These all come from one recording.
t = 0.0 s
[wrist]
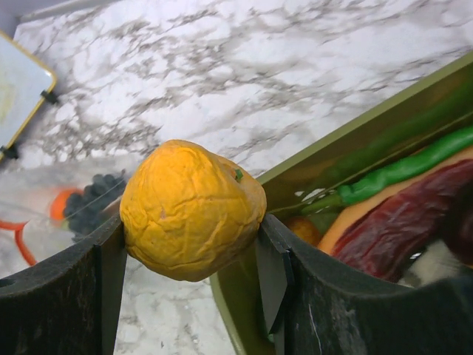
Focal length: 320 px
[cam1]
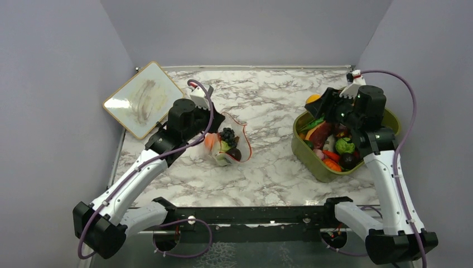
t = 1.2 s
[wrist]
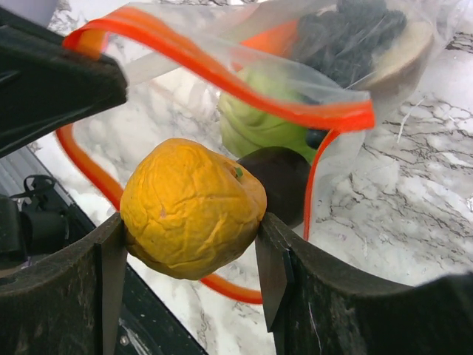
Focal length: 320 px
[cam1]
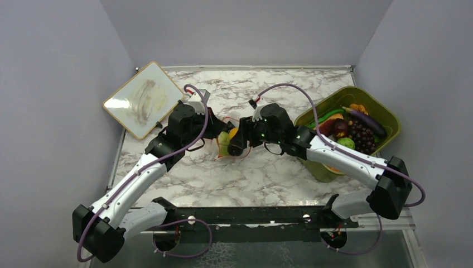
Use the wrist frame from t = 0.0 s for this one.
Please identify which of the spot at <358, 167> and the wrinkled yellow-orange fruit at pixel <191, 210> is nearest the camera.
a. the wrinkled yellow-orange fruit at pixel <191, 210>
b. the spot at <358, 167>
a
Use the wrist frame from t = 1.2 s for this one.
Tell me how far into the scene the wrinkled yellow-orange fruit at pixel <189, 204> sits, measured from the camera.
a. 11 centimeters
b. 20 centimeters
a
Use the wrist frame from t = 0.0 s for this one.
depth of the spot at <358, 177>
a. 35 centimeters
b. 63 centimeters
a
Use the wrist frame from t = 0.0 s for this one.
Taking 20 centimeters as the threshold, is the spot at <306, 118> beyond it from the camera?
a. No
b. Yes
b
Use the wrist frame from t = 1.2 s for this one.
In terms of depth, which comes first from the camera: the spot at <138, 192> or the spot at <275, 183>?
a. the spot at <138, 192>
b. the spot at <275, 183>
a
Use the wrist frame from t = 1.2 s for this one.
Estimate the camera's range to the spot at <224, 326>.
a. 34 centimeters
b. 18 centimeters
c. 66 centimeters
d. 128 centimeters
a
